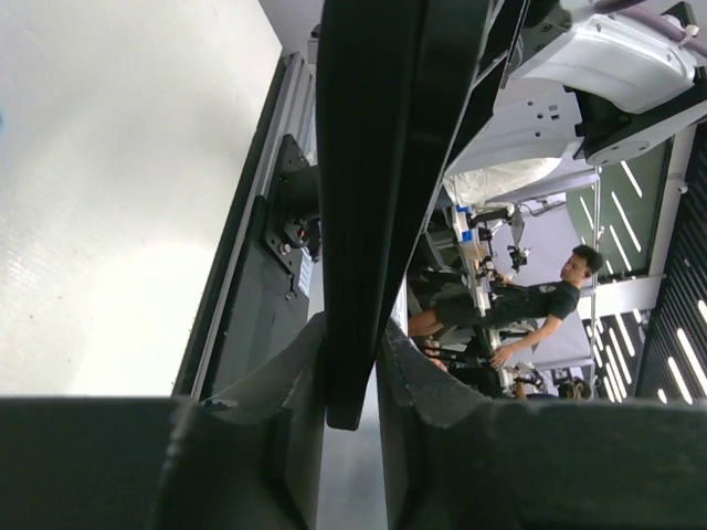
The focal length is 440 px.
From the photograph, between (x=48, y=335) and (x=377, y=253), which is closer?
(x=377, y=253)

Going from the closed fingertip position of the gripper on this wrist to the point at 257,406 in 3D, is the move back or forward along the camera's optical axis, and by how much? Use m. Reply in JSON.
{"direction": "back", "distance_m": 0.077}

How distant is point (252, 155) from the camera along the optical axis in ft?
1.63

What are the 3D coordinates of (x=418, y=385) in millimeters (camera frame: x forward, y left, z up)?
(85, -12, -22)

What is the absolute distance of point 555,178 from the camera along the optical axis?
123.59 inches

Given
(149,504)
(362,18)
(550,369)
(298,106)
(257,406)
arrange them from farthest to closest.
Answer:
(550,369), (298,106), (257,406), (362,18), (149,504)

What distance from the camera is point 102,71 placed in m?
0.31

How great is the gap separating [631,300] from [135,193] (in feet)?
15.87

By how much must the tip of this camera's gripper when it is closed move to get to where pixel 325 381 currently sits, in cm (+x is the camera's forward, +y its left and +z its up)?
(-5.0, 0.5, -0.8)

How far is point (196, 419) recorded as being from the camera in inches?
1.32

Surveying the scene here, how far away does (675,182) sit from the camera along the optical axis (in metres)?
3.69

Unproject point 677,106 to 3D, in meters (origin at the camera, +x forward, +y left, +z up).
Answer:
(0.367, -0.275, 0.142)

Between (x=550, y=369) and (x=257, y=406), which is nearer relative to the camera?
(x=257, y=406)

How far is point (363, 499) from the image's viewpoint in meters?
0.59

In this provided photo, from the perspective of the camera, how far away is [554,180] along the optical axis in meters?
3.14

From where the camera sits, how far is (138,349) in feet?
0.97

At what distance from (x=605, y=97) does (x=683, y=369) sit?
4.33m

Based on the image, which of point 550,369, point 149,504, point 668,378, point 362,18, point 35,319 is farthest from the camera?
point 550,369

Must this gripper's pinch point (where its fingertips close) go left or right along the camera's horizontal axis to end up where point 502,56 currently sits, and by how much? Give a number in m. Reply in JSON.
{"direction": "right", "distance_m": 0.055}

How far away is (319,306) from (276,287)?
114mm

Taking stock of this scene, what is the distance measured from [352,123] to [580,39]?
11.96 inches

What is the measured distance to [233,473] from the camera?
1.63 inches

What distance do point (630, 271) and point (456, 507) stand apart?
191.25 inches

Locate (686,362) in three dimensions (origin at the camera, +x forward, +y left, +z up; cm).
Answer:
(366.2, -282.1, -77.6)

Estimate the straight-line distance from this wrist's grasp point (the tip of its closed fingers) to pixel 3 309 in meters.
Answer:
0.19

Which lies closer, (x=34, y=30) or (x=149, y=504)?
(x=149, y=504)

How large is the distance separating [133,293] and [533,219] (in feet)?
14.46
